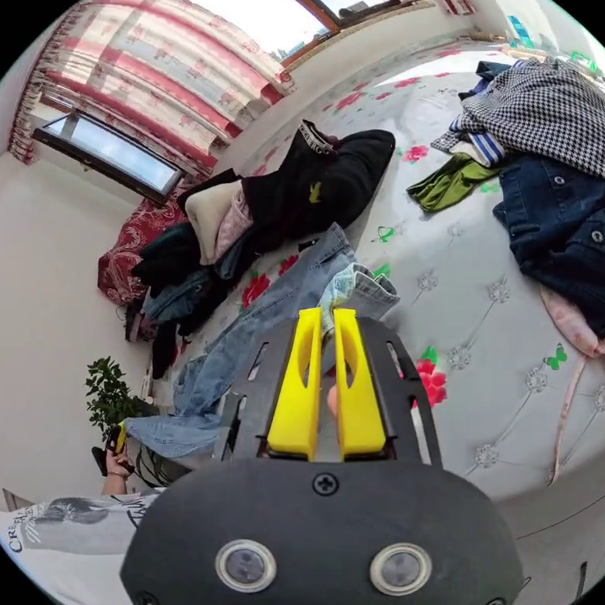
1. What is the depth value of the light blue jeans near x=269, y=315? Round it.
I'd estimate 61 cm.
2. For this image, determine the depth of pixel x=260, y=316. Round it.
Maybe 62 cm.
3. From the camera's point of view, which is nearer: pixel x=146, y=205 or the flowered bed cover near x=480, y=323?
The flowered bed cover near x=480, y=323, I think.
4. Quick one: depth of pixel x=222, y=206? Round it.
The camera is 73 cm from pixel x=222, y=206.
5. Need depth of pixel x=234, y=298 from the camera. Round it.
Depth: 83 cm.
